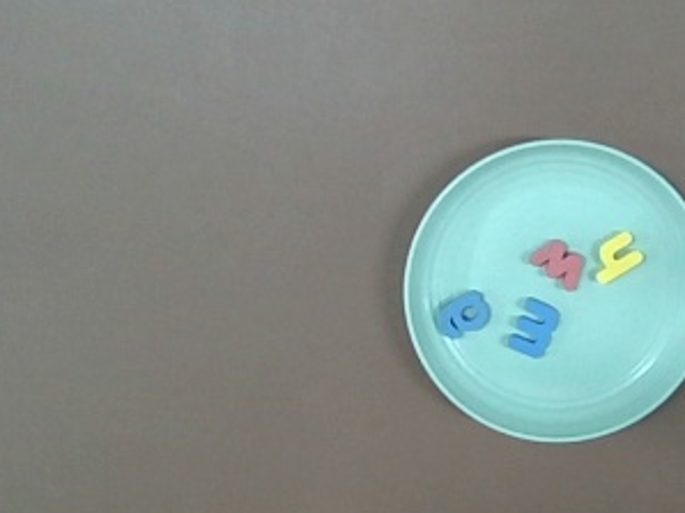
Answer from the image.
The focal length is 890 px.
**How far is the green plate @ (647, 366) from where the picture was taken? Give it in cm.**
approximately 57.0 cm

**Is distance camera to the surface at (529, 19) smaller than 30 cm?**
no

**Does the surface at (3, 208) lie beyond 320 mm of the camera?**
yes

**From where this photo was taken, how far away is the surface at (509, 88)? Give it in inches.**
approximately 22.5 in

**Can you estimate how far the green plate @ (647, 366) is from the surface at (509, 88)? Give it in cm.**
approximately 20.5 cm

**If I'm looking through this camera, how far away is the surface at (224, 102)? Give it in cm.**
approximately 60.7 cm

